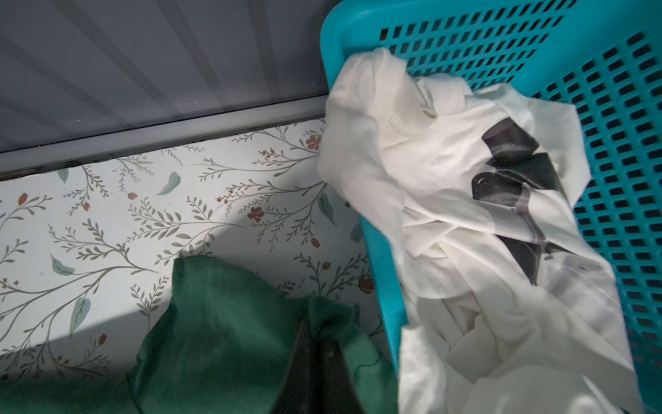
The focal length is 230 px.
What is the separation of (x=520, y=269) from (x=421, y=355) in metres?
0.149

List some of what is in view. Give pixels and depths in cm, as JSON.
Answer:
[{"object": "white t-shirt", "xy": [447, 215], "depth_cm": 21.1}]

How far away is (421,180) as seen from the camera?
0.243m

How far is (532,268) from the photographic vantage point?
20.4 centimetres

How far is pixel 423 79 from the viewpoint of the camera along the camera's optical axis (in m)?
0.192

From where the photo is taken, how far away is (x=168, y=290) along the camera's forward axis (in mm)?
219

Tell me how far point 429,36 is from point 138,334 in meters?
0.345

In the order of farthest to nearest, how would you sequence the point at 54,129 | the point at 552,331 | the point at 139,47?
the point at 54,129
the point at 552,331
the point at 139,47

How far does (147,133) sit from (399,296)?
0.291 m

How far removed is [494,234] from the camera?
0.208 metres

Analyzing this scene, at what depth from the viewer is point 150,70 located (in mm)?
198

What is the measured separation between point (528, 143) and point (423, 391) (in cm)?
22.9

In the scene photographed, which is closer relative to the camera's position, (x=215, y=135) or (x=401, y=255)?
(x=401, y=255)

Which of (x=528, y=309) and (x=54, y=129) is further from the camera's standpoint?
(x=54, y=129)

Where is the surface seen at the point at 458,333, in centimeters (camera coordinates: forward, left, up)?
(20.0, -12.1, -10.6)

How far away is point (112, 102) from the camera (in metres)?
0.223

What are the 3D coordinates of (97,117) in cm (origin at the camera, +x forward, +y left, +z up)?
(23.7, 22.6, 8.1)

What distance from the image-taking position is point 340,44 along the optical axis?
0.155 meters
